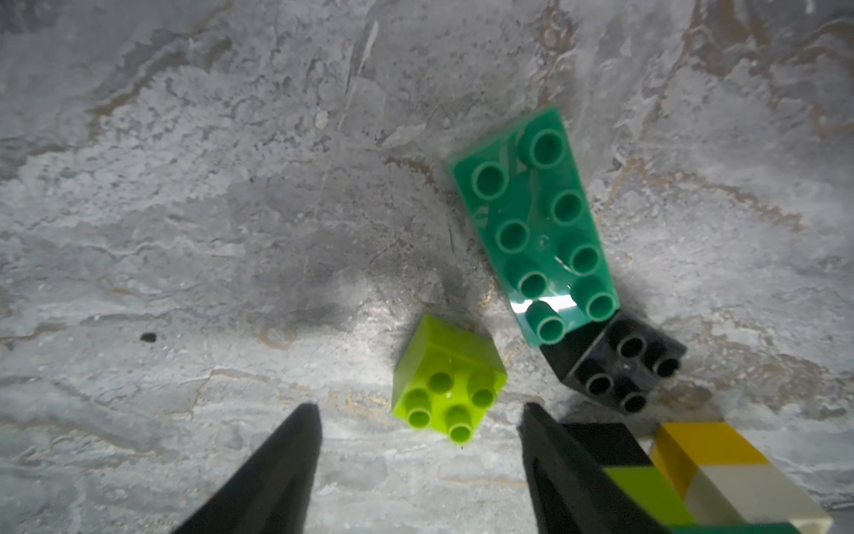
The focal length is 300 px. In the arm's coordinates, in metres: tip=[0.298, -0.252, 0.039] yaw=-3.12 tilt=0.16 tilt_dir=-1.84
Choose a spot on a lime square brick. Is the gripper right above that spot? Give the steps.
Lime square brick: pixel (449, 382)
Going straight down, the gripper lands at: (420, 401)
Offset right in the picture ≈ 0.010 m
Offset up in the picture ≈ 0.008 m
Picture right, in the arm's axes = (cos(yaw), sin(yaw)) = (cos(-3.12), sin(-3.12)) = (-1.000, -0.022)
Picture up, in the arm's axes = (-sin(yaw), cos(yaw)) = (0.022, -1.000)
Move = offset right × picture right + offset up × picture up = 0.010 × (-1.000, -0.022) + 0.008 × (0.022, -1.000) = (-0.010, -0.008) m
Goal = tip + move = (0.298, -0.252) + (-0.010, -0.008) = (0.288, -0.260) m
Length of the move = √((-0.010)² + (-0.008)²) = 0.013 m
Lined up (within 0.02 m)? 0.013 < 0.02, so yes
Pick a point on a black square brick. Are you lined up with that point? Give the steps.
Black square brick: pixel (618, 370)
Going straight down, the gripper lands at: (420, 401)
Offset right in the picture ≈ 0.069 m
Offset up in the picture ≈ 0.010 m
Picture right, in the arm's axes = (cos(yaw), sin(yaw)) = (cos(-3.12), sin(-3.12)) = (-1.000, -0.022)
Picture up, in the arm's axes = (-sin(yaw), cos(yaw)) = (0.022, -1.000)
Move = offset right × picture right + offset up × picture up = 0.069 × (-1.000, -0.022) + 0.010 × (0.022, -1.000) = (-0.069, -0.012) m
Goal = tip + move = (0.298, -0.252) + (-0.069, -0.012) = (0.229, -0.264) m
Length of the move = √((-0.069)² + (-0.012)²) = 0.070 m
Lined up (within 0.02 m)? 0.070 ≥ 0.02, so no
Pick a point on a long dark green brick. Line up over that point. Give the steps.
Long dark green brick: pixel (537, 223)
Going straight down, the gripper lands at: (420, 401)
Offset right in the picture ≈ 0.034 m
Offset up in the picture ≈ 0.059 m
Picture right, in the arm's axes = (cos(yaw), sin(yaw)) = (cos(-3.12), sin(-3.12)) = (-1.000, -0.022)
Picture up, in the arm's axes = (-sin(yaw), cos(yaw)) = (0.022, -1.000)
Move = offset right × picture right + offset up × picture up = 0.034 × (-1.000, -0.022) + 0.059 × (0.022, -1.000) = (-0.033, -0.060) m
Goal = tip + move = (0.298, -0.252) + (-0.033, -0.060) = (0.265, -0.312) m
Length of the move = √((-0.033)² + (-0.060)²) = 0.068 m
Lined up to begin with (within 0.02 m)? 0.068 ≥ 0.02, so no
